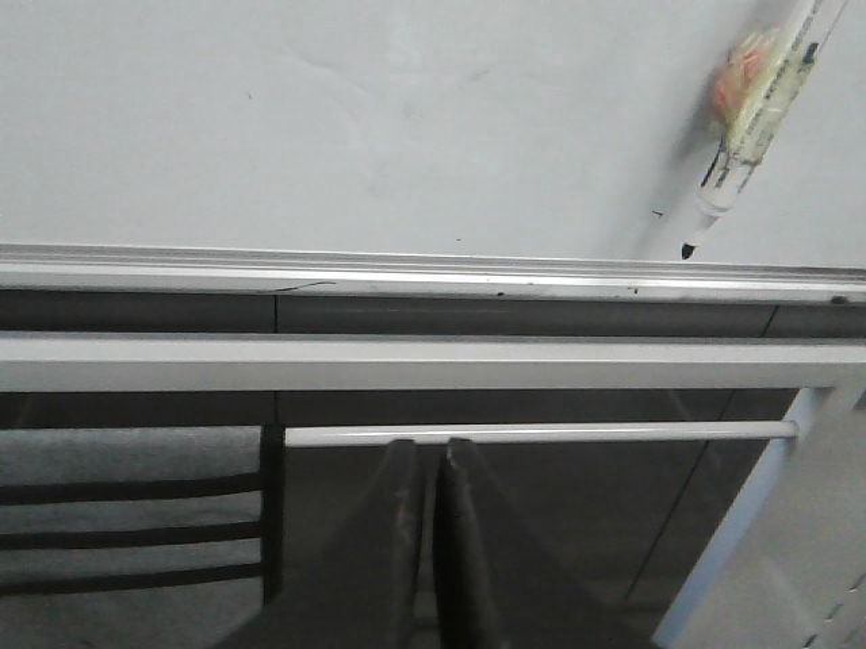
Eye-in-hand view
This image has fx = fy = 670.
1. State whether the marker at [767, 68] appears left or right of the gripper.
right
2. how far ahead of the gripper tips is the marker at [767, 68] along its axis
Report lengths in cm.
approx. 15.5 cm
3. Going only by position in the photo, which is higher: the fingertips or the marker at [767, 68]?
the marker at [767, 68]
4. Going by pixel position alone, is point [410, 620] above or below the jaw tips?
below
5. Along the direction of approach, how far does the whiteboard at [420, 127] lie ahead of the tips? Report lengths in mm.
approx. 155 mm
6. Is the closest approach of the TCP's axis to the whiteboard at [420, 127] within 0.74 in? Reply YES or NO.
NO
